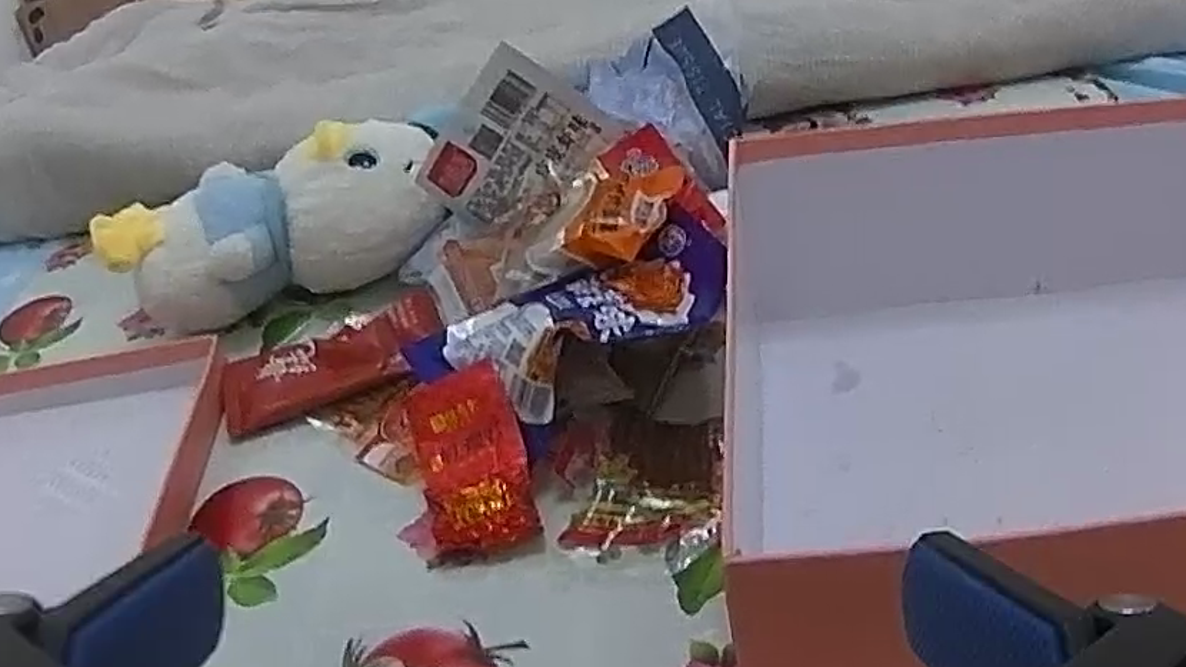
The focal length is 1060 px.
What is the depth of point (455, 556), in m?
0.50
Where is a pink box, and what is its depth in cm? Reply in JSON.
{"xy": [35, 479], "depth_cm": 60.4}
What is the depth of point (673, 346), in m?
0.60
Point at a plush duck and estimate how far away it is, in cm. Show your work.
Location: (336, 214)
Edges: (136, 287), (415, 173)
Apparent span = √((415 - 136)² + (287 - 173)²) = 301 px
Actual span ≈ 20.4 cm
Distance = focal length · actual span / apparent span = 1060 · 20.4 / 301 = 71.8 cm
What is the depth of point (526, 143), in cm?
67.3
